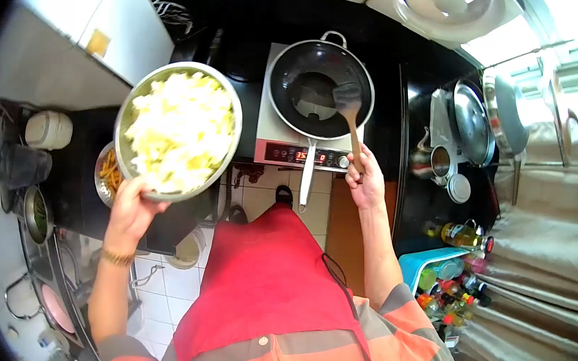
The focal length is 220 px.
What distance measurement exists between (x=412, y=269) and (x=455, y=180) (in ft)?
1.07

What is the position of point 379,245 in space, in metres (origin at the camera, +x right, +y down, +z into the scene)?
(0.192, 0.138, 0.420)

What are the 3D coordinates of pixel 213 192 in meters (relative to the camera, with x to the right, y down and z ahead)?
(-0.477, 0.074, 1.326)

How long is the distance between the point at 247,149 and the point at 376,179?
55.0cm

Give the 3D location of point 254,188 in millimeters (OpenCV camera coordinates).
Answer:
(-228, 54, 1419)

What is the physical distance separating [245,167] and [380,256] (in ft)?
3.70

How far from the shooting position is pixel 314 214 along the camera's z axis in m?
1.49

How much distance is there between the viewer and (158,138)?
12.07 inches

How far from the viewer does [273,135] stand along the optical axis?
0.67 meters

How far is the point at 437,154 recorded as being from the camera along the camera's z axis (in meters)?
0.66

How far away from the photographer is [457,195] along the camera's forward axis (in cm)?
54.0

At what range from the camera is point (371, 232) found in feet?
1.44

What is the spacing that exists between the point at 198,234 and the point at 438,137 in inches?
53.40

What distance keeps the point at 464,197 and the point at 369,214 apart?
0.40 meters

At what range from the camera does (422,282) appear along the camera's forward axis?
59.6 cm

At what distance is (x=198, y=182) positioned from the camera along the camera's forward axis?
1.097 feet

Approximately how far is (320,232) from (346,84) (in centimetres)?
115.4

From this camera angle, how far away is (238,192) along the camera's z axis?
4.617 feet
